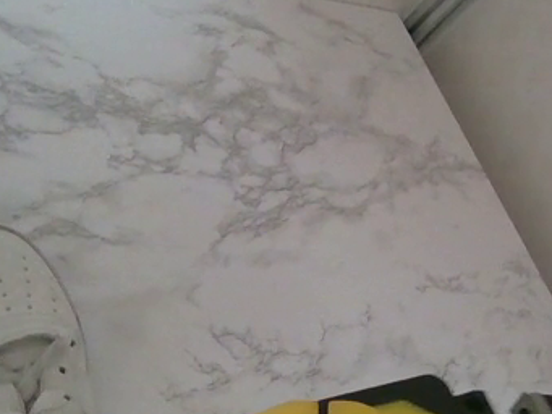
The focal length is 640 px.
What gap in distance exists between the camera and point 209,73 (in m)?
0.541

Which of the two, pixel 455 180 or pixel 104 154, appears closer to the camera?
pixel 104 154

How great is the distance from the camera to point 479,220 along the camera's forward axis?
654 mm

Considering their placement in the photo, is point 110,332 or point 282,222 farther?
point 282,222

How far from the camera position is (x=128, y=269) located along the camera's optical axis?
406mm

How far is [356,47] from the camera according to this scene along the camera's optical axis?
693 mm

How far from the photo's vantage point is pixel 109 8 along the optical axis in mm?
516

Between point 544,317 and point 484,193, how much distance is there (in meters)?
0.148

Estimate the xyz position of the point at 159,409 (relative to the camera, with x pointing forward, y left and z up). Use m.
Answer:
(0.368, 0.068, -0.119)

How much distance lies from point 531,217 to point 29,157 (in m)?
0.554

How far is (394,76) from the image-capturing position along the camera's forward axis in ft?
2.315

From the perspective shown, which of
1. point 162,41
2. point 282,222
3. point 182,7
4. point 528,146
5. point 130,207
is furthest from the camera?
point 528,146

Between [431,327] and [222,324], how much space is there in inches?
7.96

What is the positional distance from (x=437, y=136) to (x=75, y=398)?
0.518m

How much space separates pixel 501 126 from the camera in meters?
0.748

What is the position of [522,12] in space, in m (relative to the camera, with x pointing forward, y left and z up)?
(0.721, -0.283, 0.224)

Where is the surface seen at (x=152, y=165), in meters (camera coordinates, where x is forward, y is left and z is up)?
(0.459, 0.087, 0.029)

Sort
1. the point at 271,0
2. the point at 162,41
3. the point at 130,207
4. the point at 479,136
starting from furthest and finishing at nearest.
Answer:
the point at 479,136
the point at 271,0
the point at 162,41
the point at 130,207

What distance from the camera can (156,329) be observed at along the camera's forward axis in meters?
0.394

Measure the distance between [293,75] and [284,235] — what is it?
0.604 feet

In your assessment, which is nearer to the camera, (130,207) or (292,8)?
(130,207)

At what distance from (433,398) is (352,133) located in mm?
467

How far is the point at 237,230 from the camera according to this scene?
0.469 metres
